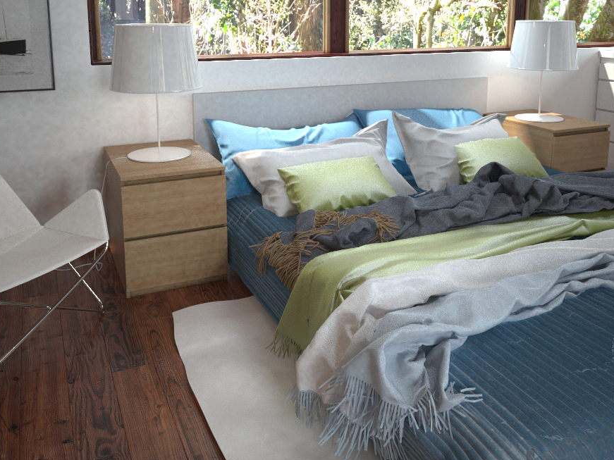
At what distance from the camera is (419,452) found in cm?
150

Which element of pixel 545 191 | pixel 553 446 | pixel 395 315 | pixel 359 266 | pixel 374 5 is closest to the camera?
pixel 553 446

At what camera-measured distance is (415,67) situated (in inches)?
140

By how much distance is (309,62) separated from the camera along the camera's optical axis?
326 cm

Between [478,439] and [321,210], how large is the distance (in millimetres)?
1258

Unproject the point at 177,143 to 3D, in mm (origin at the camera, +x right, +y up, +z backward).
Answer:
(-640, 424, -3019)

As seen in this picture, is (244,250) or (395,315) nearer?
(395,315)

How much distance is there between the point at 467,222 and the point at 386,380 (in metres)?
0.98

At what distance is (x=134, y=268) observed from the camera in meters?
2.58

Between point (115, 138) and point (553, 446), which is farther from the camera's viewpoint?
point (115, 138)

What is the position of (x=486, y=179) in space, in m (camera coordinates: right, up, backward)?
(0.76, 0.21, -2.59)

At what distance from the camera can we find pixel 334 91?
11.0 ft

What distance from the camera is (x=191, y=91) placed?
3.06 m

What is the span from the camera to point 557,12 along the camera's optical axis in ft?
13.2

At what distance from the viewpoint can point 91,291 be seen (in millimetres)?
2533

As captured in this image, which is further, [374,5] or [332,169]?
[374,5]

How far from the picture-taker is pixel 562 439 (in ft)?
4.48

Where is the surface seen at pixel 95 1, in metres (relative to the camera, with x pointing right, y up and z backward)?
(-1.03, 1.09, -2.84)

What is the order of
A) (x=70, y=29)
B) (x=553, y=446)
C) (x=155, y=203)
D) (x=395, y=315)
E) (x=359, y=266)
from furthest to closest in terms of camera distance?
(x=70, y=29)
(x=155, y=203)
(x=359, y=266)
(x=395, y=315)
(x=553, y=446)

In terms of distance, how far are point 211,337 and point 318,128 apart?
1290 mm

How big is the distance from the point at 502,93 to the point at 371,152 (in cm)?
144

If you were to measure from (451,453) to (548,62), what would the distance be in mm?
2600

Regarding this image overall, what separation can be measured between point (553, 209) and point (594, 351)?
0.85 m
